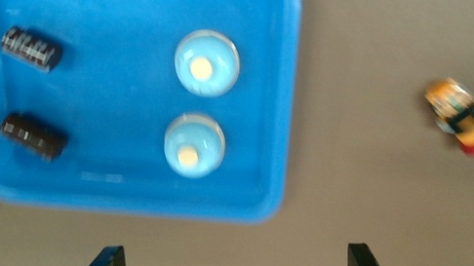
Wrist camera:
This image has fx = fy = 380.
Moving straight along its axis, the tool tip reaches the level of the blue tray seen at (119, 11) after 24 centimetres.
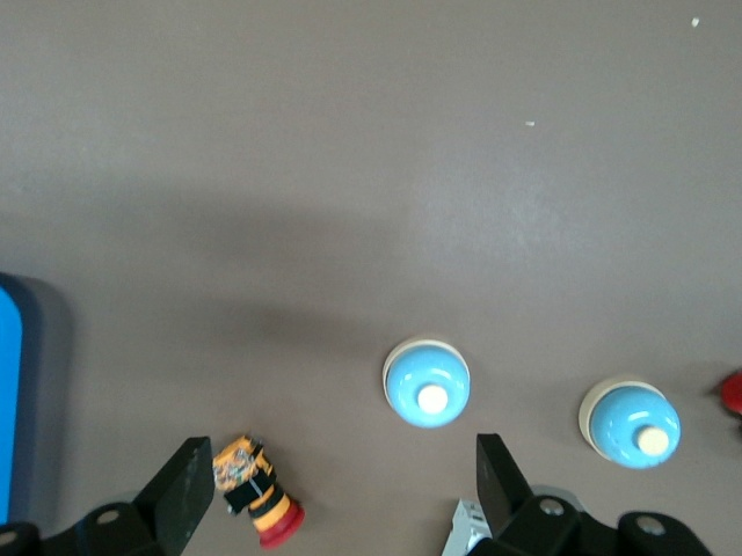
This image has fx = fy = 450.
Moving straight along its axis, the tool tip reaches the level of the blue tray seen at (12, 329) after 14 centimetres.
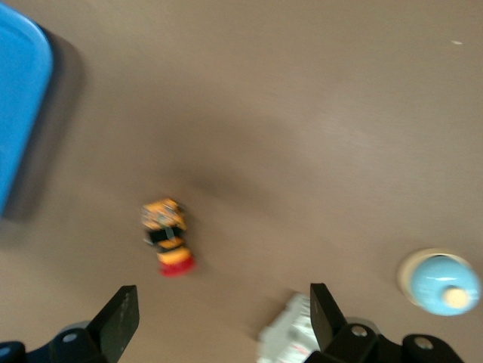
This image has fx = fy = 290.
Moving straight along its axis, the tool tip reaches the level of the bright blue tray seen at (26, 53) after 16 centimetres.
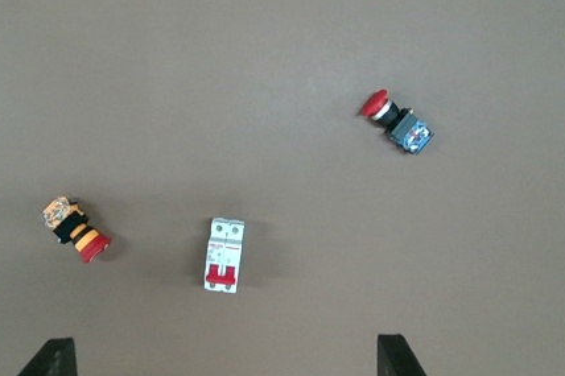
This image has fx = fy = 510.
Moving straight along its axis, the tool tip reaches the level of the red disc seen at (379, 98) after 41 centimetres.
